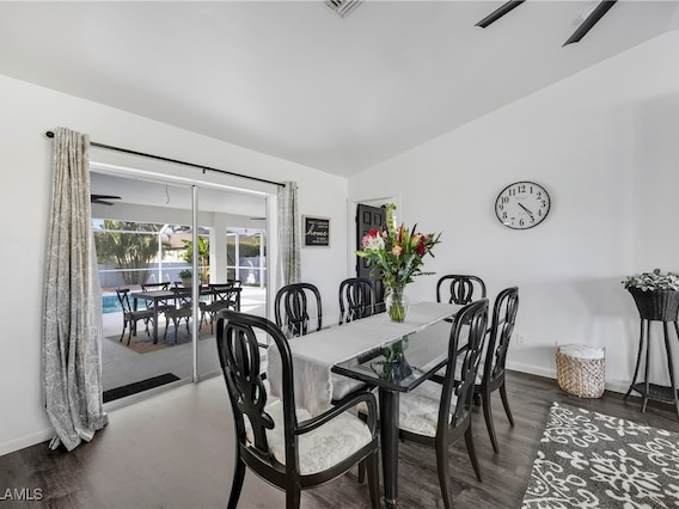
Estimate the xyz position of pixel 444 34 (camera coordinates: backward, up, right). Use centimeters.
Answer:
(-242, 162, 77)

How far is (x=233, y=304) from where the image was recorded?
4.14m

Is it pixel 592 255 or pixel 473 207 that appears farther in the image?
pixel 473 207

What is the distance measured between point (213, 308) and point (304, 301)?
156 centimetres

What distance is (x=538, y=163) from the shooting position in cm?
344

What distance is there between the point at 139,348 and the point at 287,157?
9.10 feet

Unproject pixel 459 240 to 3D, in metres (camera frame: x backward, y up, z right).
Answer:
(-3.96, 0.16, 1.45)

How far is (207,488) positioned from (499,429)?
1.99 metres

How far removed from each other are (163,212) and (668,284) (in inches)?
175

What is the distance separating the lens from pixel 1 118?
7.23 feet

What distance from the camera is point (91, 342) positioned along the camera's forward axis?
8.04 ft

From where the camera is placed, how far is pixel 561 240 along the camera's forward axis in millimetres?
3301

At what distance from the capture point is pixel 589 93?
316 cm

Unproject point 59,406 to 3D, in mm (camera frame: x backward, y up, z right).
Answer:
(-2309, -1058, -1942)

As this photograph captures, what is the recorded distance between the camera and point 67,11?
6.01 feet

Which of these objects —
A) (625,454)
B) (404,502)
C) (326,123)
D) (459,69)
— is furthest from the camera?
(326,123)

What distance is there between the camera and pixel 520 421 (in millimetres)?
2525

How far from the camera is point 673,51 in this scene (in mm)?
2781

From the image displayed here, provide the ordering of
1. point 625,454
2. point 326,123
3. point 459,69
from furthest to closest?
point 326,123 > point 459,69 > point 625,454

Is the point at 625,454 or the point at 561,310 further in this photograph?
the point at 561,310

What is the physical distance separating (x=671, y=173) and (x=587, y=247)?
85 centimetres

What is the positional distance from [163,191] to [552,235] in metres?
3.95

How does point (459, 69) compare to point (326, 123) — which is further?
point (326, 123)
